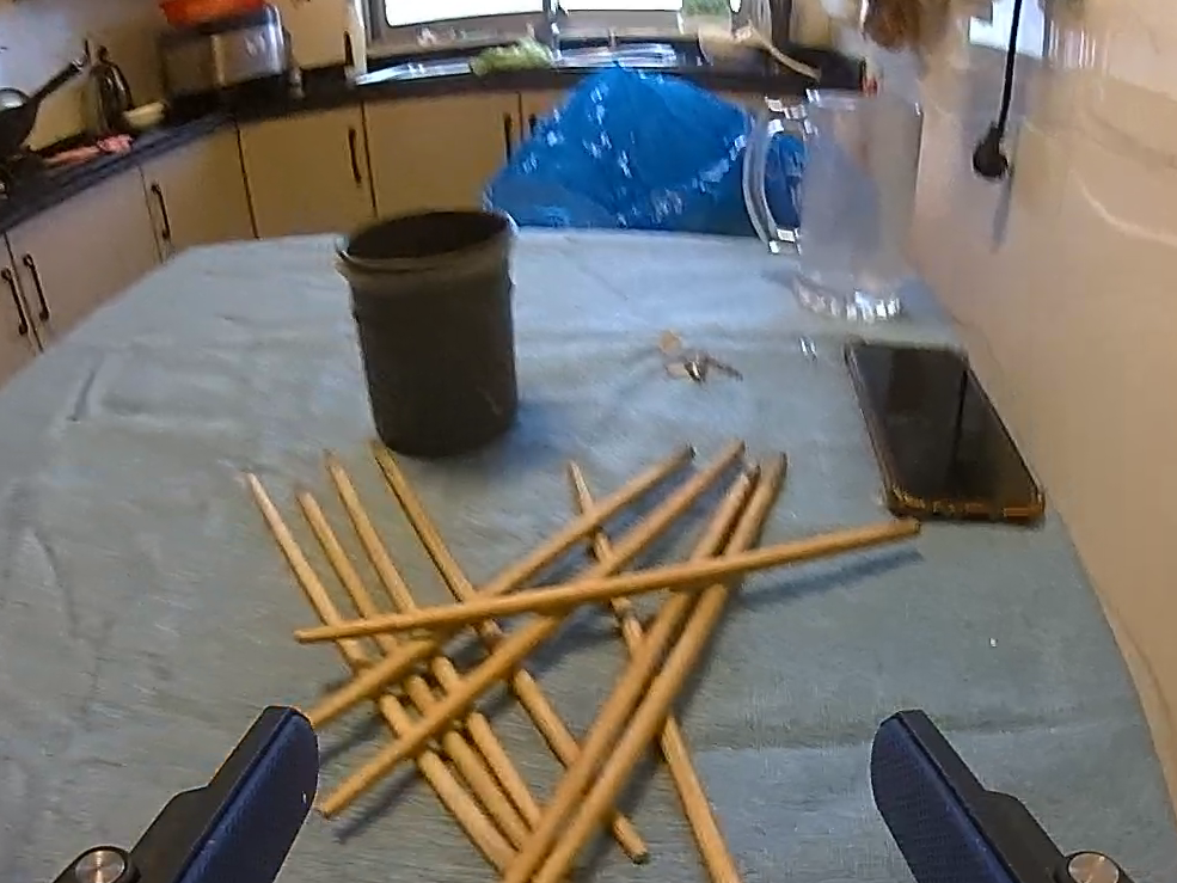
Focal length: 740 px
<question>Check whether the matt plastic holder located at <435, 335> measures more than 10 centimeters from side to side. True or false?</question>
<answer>false</answer>
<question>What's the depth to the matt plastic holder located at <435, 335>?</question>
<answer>approx. 30.5 centimeters</answer>
